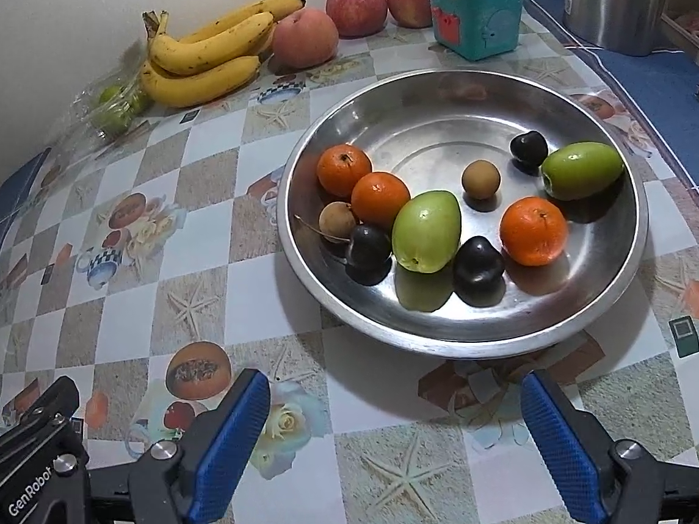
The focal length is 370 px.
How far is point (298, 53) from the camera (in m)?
0.33
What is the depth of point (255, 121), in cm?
31.3
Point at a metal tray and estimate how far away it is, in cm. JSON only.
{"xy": [423, 125], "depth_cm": 27.7}
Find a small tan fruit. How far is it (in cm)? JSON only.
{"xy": [480, 178], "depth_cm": 22.2}
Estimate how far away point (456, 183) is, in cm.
24.7
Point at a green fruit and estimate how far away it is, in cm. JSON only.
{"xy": [426, 233], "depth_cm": 19.2}
